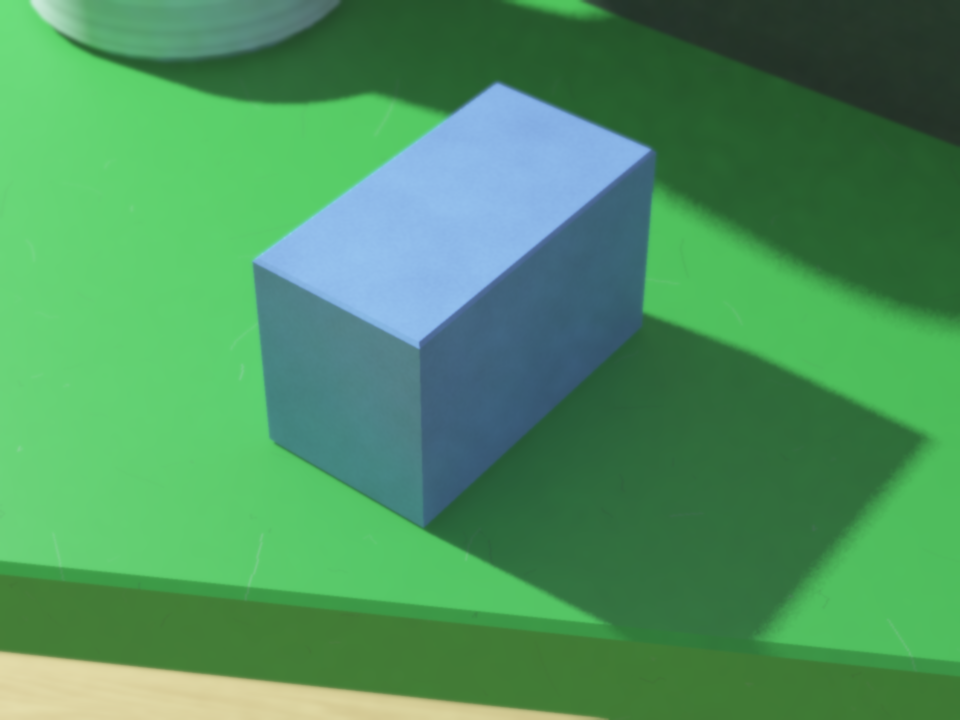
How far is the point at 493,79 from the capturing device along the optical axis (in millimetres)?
523

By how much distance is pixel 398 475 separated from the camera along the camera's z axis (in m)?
0.390

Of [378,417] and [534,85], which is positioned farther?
[534,85]

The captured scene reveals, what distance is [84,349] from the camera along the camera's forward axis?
0.438 m

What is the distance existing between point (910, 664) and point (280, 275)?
0.483 feet

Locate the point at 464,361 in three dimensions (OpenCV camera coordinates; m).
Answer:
(-0.003, 0.000, 0.379)

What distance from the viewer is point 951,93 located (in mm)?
492

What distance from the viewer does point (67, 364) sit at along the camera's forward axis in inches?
17.09

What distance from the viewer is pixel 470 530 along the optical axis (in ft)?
1.299

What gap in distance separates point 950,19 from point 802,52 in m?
0.047

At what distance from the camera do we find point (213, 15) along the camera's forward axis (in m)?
0.516

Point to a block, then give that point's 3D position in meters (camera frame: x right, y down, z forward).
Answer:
(454,298), at (-0.005, -0.012, 0.372)

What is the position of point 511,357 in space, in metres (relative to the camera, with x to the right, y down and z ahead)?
(0.007, -0.001, 0.395)

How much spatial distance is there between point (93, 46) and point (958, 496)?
0.274m

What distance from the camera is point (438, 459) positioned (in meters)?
0.388

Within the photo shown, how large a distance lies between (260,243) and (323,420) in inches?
3.35

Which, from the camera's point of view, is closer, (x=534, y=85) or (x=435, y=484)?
(x=435, y=484)

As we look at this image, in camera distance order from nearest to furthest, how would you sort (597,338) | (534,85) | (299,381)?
(299,381)
(597,338)
(534,85)
